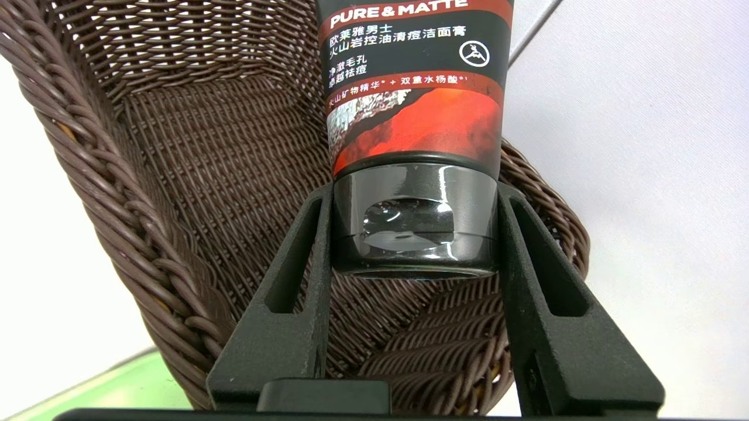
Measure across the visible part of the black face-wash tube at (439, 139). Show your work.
True span ~ 4.5 cm
Edges: (329, 139), (500, 139)
Span in pixels = 500 - 329 = 171 px
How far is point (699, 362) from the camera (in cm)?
19.0
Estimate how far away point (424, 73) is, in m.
0.090
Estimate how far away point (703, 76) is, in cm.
16.3
